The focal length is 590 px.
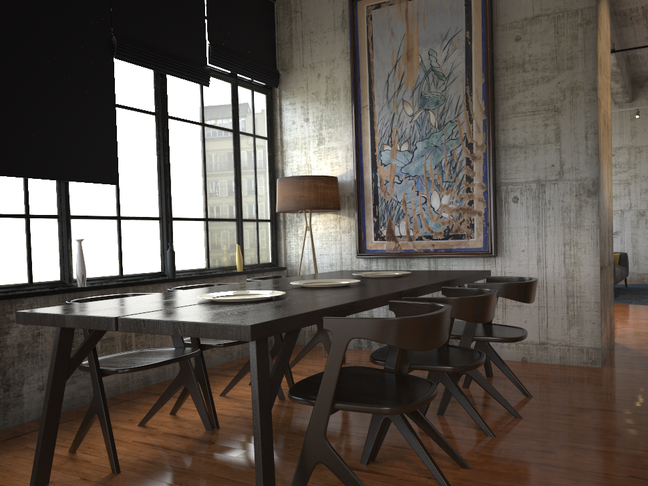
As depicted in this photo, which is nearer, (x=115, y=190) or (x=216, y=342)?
(x=216, y=342)

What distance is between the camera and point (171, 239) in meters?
6.01

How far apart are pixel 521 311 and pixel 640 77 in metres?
12.1

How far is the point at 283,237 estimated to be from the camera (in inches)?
300

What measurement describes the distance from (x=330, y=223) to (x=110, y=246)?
2776 mm

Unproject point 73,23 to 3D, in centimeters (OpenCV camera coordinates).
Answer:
(-211, -185, 505)

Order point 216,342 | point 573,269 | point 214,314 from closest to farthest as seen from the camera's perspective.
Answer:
point 214,314, point 216,342, point 573,269

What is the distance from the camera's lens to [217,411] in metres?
4.68

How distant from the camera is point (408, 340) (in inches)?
103

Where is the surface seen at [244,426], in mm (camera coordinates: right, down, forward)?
(-578, 1334, 4263)

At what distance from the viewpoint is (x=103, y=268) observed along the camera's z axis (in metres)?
5.34

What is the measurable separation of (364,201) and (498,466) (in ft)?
13.3

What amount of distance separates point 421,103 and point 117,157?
327cm

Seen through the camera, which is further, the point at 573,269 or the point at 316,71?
the point at 316,71

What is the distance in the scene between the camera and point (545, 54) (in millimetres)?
5980

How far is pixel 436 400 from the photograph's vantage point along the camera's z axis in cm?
479

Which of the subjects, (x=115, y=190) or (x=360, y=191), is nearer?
(x=115, y=190)

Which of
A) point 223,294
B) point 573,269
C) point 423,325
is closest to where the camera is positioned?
point 423,325

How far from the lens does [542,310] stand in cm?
603

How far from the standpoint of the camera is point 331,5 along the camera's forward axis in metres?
7.22

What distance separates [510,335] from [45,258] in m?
3.75

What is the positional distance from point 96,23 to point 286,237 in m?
3.37

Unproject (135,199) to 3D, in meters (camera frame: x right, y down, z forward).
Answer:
(-1.79, -0.41, 5.68)
